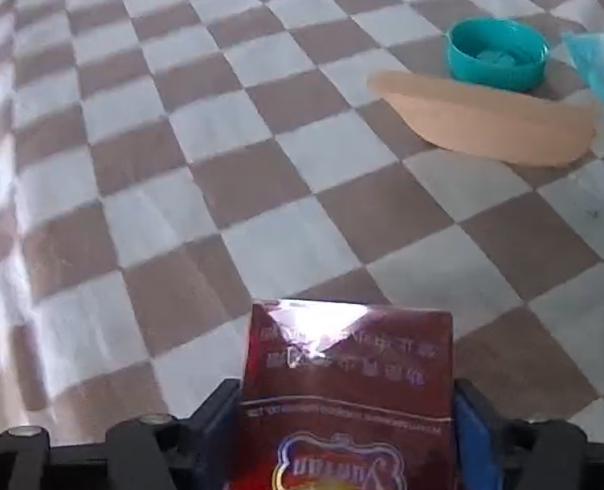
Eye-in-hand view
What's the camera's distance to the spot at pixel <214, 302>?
Looks like 190 mm.
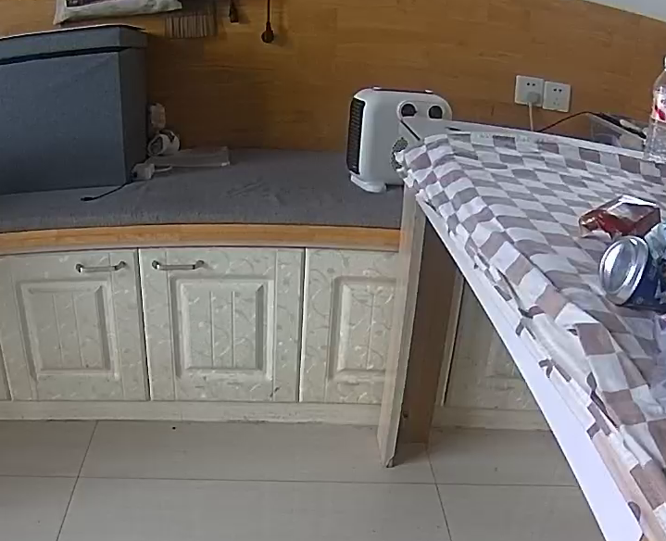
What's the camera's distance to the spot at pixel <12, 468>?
Looks like 1359 mm.
